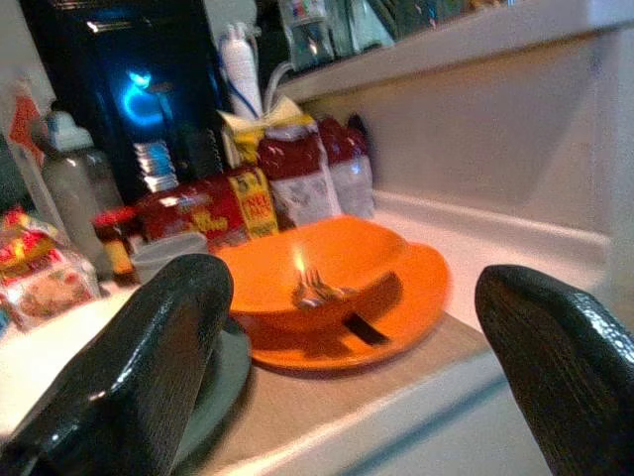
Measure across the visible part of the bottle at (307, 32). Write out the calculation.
Actual size ≈ 8.2 cm
Edges: (287, 35), (329, 29)
Apparent size = √((329 − 287)² + (35 − 29)²) = 42 px
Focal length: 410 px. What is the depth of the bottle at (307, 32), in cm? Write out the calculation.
Depth = focal length × actual size / apparent size = 410 × 8.2 / 42 = 80.0 cm
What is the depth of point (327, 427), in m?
0.266
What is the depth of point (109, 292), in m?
0.580
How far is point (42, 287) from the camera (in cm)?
48.5
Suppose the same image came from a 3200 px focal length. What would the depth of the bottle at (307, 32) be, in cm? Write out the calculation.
Depth = focal length × actual size / apparent size = 3200 × 8.2 / 42 = 624.8 cm
